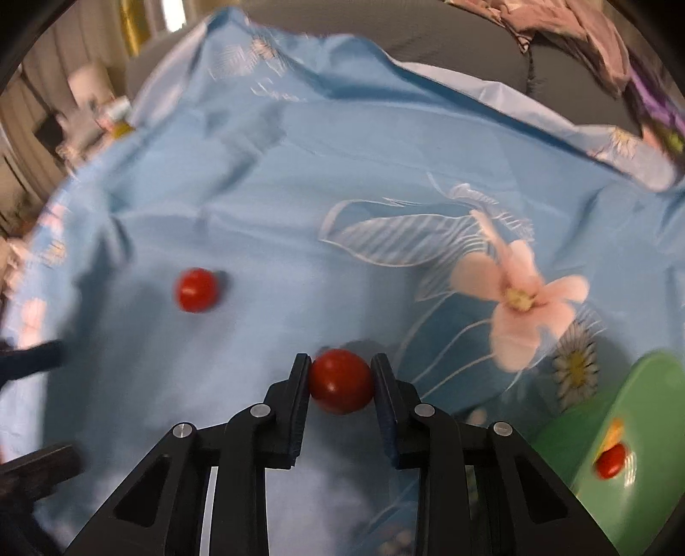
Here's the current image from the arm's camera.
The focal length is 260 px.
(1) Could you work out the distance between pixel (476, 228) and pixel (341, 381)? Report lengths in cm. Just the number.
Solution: 11.2
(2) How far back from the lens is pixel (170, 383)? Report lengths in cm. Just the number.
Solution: 13.0
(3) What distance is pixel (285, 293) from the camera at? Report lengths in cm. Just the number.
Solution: 15.3
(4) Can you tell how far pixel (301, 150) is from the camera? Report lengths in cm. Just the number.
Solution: 21.7
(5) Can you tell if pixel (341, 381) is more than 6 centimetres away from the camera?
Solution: yes
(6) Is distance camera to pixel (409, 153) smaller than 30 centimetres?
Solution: yes
